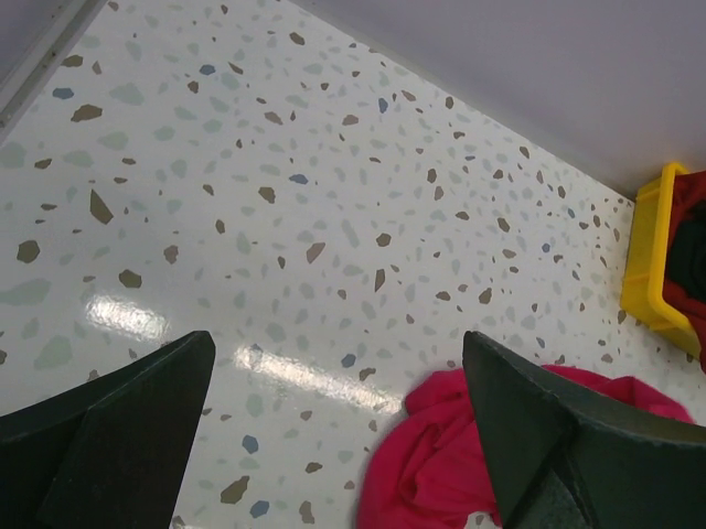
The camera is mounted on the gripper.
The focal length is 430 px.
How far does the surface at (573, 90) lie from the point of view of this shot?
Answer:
548 mm
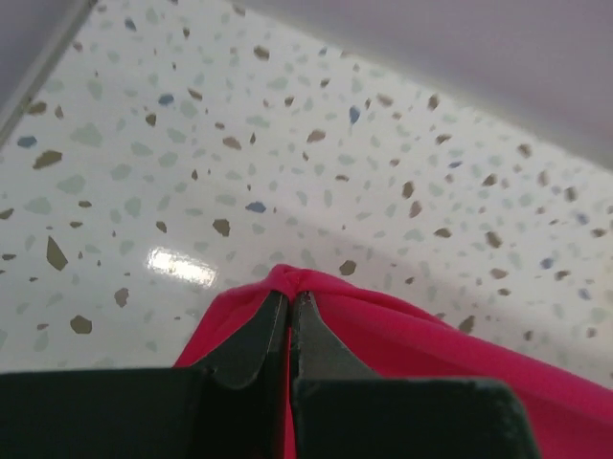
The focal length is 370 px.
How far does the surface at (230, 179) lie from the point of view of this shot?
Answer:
372 mm
